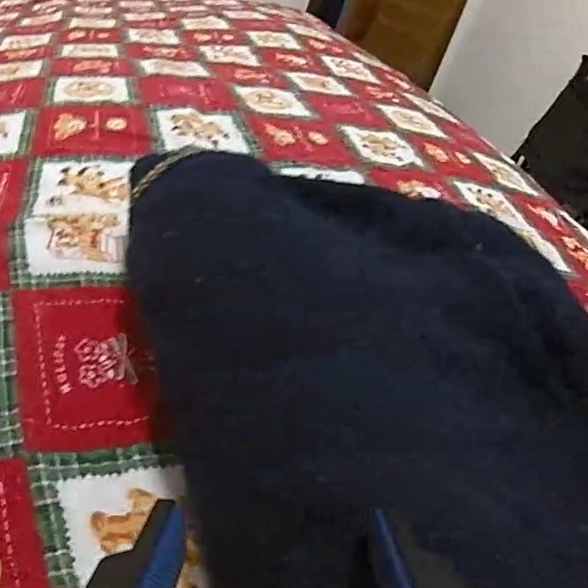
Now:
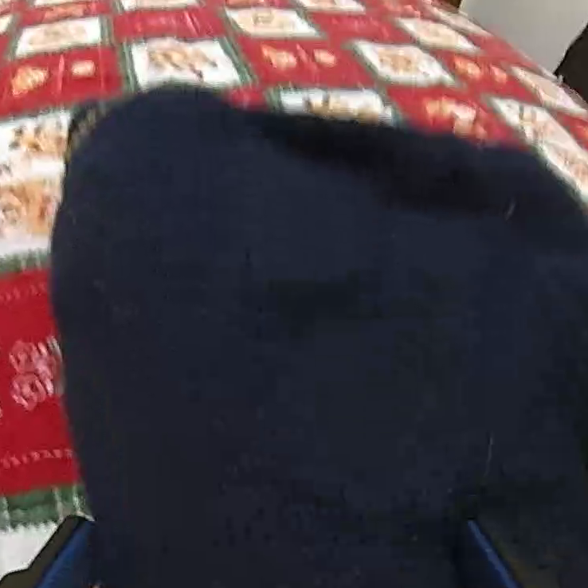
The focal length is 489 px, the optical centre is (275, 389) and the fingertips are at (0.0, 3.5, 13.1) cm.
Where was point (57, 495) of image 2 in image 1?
[120, 453]
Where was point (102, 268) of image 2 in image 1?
[185, 282]
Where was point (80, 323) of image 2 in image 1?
[168, 327]
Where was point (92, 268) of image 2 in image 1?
[175, 284]
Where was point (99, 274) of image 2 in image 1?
[183, 286]
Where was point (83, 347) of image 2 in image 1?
[170, 347]
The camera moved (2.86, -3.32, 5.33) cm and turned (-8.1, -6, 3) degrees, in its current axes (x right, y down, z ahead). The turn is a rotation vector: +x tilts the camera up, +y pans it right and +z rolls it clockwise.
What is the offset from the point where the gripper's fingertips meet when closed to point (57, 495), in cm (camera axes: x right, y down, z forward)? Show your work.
Match in image 1: (120, 453)
Lens distortion: too large to triangulate
Depth: about 14.4 cm
Right of the camera: about -7.0 cm
Down from the camera: about 3.4 cm
From the fingertips = (right, down, depth) - fingertips = (-7.0, 3.4, 14.4) - (0.0, 3.5, 13.1) = (-7.0, -0.1, 1.3) cm
Between the fingers? no
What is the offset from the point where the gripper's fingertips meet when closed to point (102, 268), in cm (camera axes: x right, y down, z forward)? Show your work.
Match in image 1: (185, 282)
Lens distortion: noticeable, but triangulation still works here
Corrected for the turn = (185, 282) rotated by (8.1, 6, -3) degrees = (227, 213)
Disparity in x = 227 - 102 = 125 px
Pixels from centre = 227 - 275 = -48 px
Depth = (focal length * move right - pixels from centre * move ahead) / disparity = (489 * 2.86 - (-48) * 5.33) / 125 = (1398.54 - (-255.84)) / 125 = 1654.38 / 125 = 13.2 cm
Right of the camera: about -5.0 cm
Down from the camera: about -3.5 cm
From the fingertips = (right, down, depth) - fingertips = (-5.0, -3.5, 13.2) - (0.0, 3.5, 13.1) = (-5.0, -7.0, 0.1) cm
Between the fingers? no
